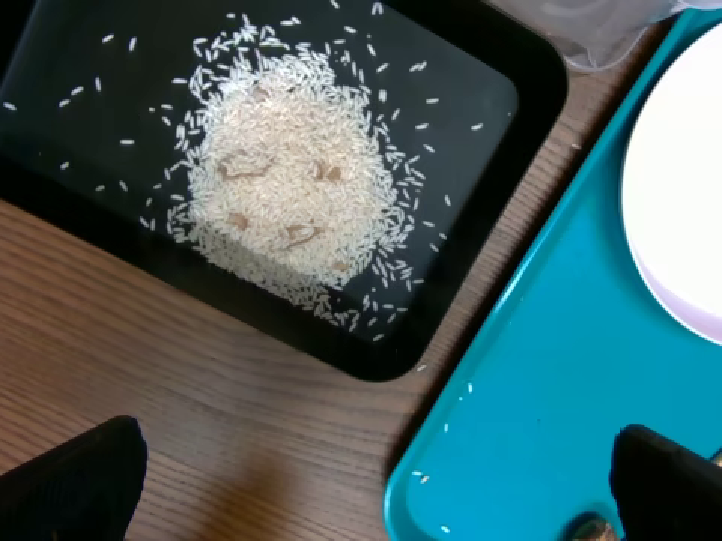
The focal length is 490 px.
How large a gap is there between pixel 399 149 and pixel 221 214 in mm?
103

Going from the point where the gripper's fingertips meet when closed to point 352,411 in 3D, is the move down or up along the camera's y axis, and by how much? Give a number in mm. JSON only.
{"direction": "down", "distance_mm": 50}

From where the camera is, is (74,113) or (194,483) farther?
(194,483)

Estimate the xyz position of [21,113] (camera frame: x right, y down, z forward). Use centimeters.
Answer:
(-18.1, -8.4, 26.6)

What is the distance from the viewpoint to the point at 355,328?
28.3 cm

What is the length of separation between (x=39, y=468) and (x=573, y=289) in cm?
26.8

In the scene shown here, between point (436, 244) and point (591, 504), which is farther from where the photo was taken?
point (591, 504)

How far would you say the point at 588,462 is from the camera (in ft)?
0.966

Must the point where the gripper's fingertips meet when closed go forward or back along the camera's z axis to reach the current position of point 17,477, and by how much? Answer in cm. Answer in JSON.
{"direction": "back", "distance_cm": 2.6}

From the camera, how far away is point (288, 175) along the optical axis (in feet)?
0.849

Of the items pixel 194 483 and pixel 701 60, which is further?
pixel 194 483

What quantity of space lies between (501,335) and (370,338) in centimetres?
7.6

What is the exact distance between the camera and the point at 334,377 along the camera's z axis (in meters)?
0.290

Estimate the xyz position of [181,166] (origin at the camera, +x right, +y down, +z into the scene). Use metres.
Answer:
(-0.097, -0.057, 0.268)

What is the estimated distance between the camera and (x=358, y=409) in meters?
0.293

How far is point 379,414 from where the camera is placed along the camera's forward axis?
0.961 ft

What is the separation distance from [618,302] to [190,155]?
0.841ft

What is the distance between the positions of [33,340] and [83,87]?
0.146 metres

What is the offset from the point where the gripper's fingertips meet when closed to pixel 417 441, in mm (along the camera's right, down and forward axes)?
(30, 64, 184)

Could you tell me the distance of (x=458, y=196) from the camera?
0.271 m

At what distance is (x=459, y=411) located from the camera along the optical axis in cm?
29.0

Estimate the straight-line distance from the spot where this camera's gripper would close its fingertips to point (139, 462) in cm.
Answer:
4.6

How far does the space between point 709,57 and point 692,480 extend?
25.8 cm

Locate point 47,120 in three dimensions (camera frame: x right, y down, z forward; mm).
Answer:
(-167, -80, 266)

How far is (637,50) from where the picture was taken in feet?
0.845
